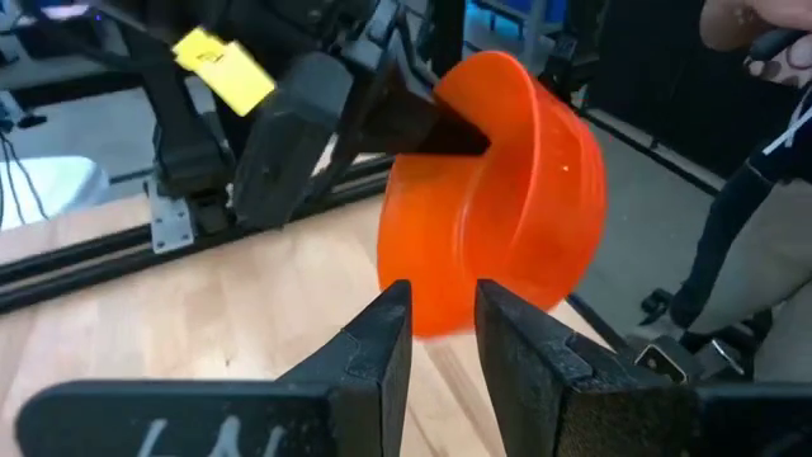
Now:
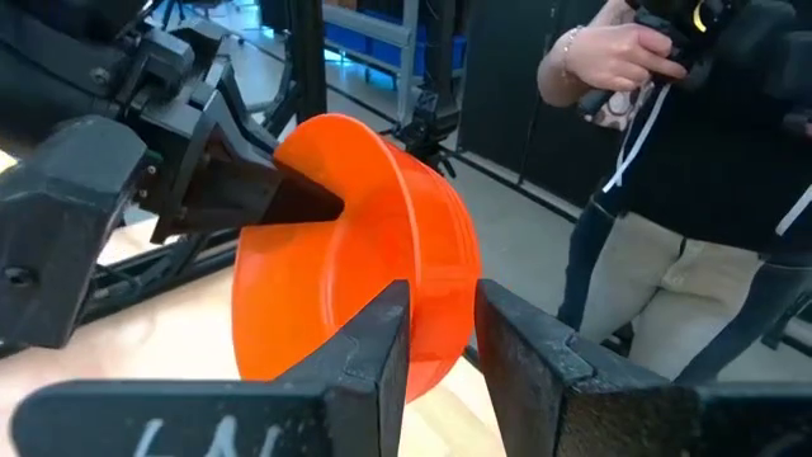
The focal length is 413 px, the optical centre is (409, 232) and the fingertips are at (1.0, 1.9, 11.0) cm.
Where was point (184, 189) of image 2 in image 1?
[364, 117]
